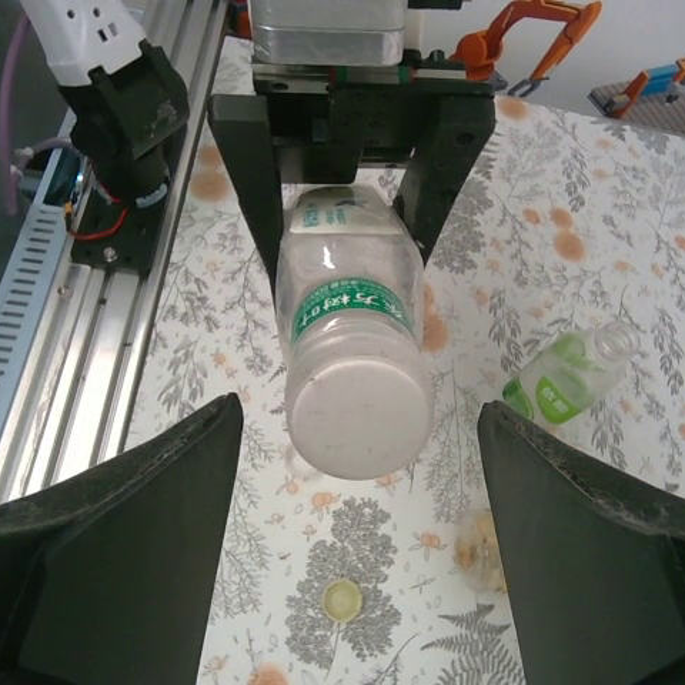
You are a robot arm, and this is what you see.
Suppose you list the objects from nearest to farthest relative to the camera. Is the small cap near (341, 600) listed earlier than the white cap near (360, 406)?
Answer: no
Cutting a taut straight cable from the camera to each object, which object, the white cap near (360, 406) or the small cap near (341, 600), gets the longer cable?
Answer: the small cap
